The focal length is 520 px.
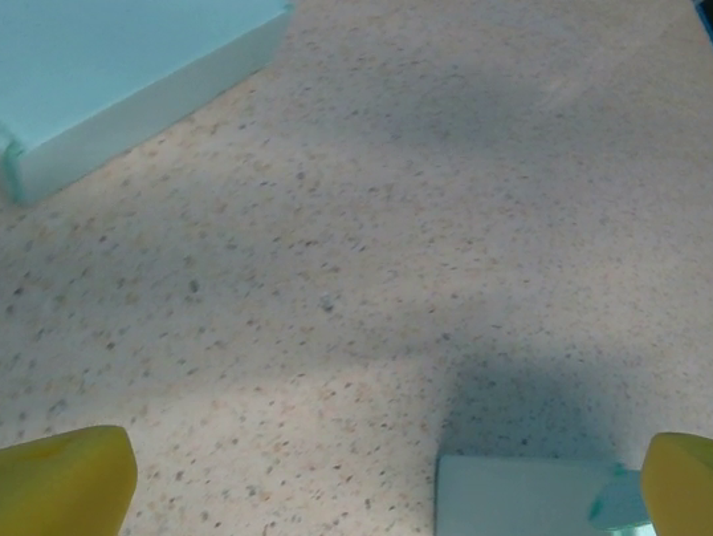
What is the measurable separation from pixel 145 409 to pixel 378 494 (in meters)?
0.11

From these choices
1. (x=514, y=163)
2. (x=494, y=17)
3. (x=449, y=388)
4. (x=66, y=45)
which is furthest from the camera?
(x=494, y=17)

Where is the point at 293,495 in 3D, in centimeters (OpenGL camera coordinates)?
(-2.7, -9.6, -22.0)

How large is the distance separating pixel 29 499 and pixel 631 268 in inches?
16.32

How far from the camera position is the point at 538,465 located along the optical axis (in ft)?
0.65

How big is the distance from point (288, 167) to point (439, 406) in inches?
5.86

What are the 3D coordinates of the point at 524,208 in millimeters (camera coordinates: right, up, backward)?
(118, 41, -357)

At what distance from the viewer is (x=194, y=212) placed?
0.798 feet

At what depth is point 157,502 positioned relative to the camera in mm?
196

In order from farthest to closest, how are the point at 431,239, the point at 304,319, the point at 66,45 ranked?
the point at 431,239
the point at 304,319
the point at 66,45

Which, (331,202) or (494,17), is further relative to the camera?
(494,17)

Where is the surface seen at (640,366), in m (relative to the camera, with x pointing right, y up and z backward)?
(0.203, -0.071, -0.357)

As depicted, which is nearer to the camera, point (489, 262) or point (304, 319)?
point (304, 319)

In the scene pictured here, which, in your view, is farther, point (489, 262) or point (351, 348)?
point (489, 262)

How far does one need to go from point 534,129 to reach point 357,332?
0.786 ft

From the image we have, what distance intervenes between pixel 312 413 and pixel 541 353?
0.517 ft

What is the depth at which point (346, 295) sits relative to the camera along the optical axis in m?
0.27

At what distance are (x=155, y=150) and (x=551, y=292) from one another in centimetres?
25.4

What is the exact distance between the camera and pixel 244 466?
215mm

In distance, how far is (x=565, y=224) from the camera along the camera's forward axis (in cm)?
37.2

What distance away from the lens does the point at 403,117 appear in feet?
1.09

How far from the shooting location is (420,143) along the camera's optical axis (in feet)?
1.08

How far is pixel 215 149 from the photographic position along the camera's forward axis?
260 millimetres
